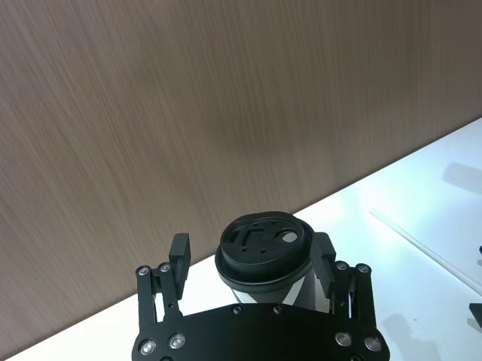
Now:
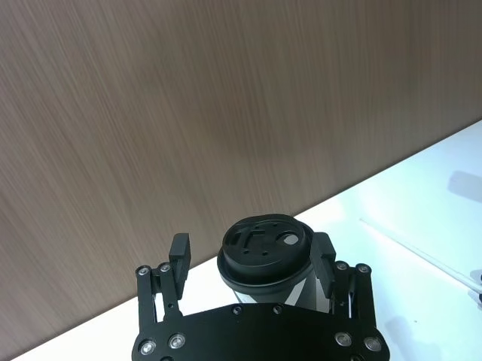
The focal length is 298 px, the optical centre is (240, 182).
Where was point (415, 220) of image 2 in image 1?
[415, 218]
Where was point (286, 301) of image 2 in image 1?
[285, 300]
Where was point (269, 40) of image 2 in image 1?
[268, 36]
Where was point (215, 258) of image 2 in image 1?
[212, 256]
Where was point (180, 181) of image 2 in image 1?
[178, 179]
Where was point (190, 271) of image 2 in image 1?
[189, 270]
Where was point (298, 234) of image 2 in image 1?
[297, 231]
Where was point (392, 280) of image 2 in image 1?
[391, 278]
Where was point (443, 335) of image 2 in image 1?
[444, 333]
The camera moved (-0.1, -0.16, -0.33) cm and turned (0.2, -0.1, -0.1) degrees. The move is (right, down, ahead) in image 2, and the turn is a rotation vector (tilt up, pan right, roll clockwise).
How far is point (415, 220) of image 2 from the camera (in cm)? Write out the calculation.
Same point in image 1: (415, 218)
Lens distortion: small
Corrected for the turn = (415, 218) rotated by (-0.2, 0.1, 0.1) degrees = (416, 219)
Parallax in x = 416 - 415 = 1 px, too small to triangulate
Depth ≈ 39.2 cm
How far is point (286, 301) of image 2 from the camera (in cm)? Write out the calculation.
Same point in image 1: (285, 300)
Lens distortion: small
Corrected for the turn = (285, 300) rotated by (-0.2, 0.1, 0.1) degrees = (285, 301)
Parallax in x = 285 - 286 = -1 px, too small to triangulate
Depth ≈ 23.5 cm
